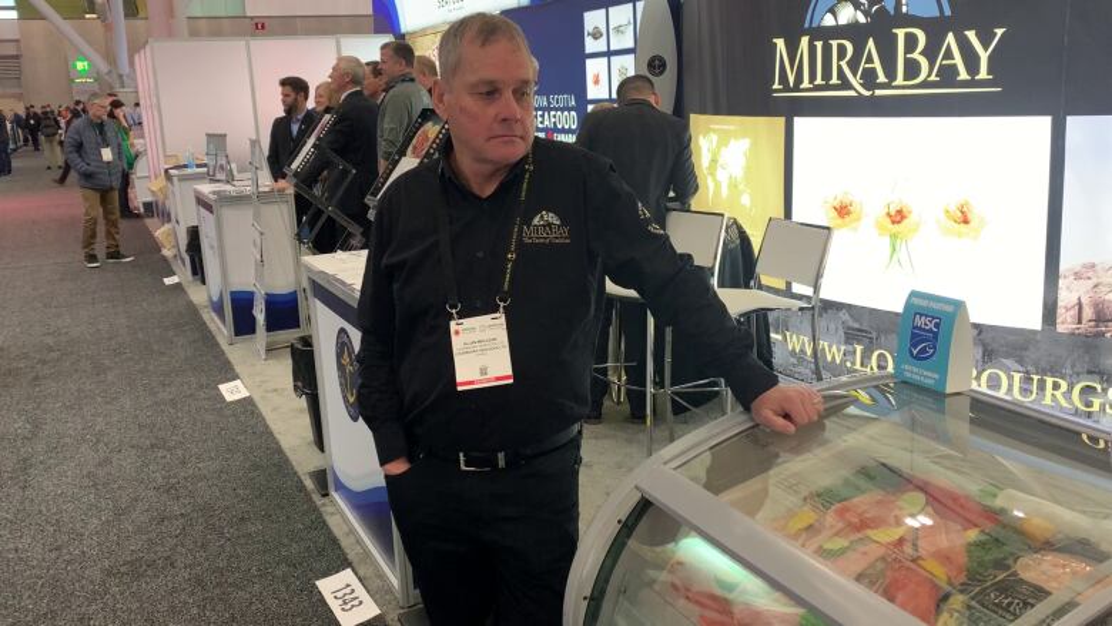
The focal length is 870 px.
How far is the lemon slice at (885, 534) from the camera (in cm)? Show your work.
Edge pixels: (868, 537), (908, 529)
Physical size ≈ 5.3 cm
Size in the image = √((908 - 868)² + (537 - 529)²) = 41 px
Depth = focal length × physical size / size in the image = 870 × 5.3 / 41 = 112.5 cm
